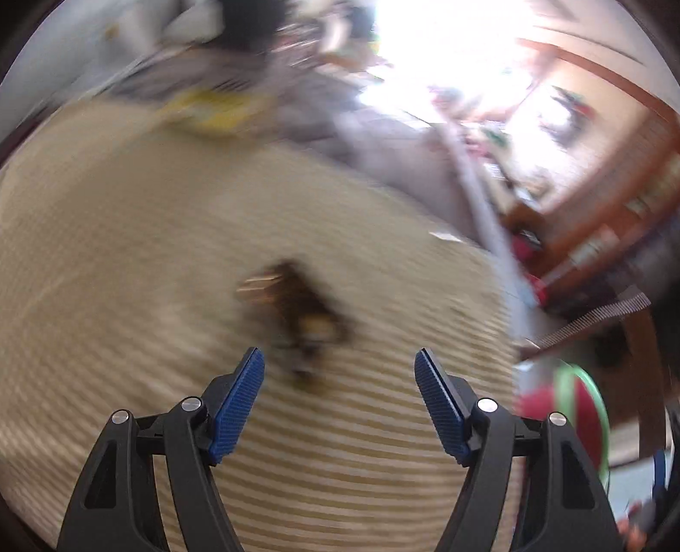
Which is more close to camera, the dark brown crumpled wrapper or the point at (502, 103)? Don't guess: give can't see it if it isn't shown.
the dark brown crumpled wrapper
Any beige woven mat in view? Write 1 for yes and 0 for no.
1
